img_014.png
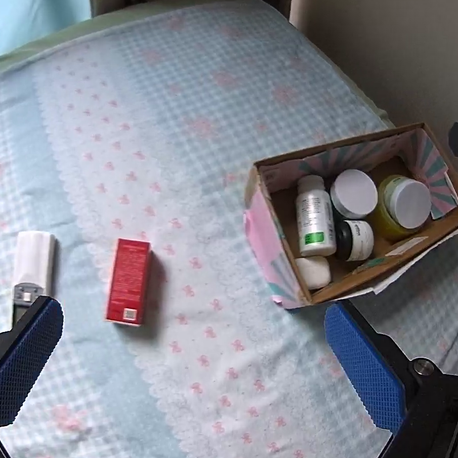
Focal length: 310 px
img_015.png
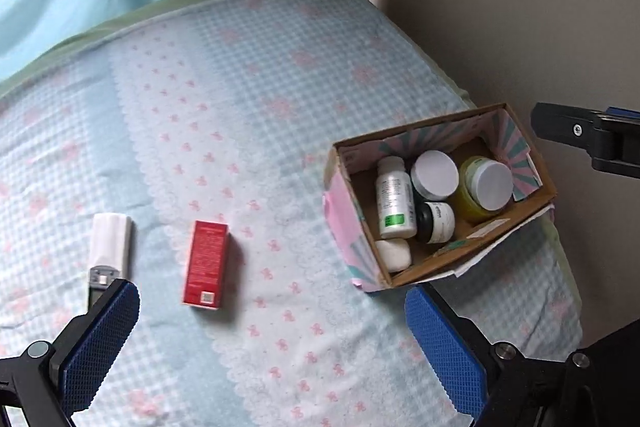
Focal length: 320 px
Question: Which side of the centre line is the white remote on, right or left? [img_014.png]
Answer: left

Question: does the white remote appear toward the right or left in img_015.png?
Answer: left

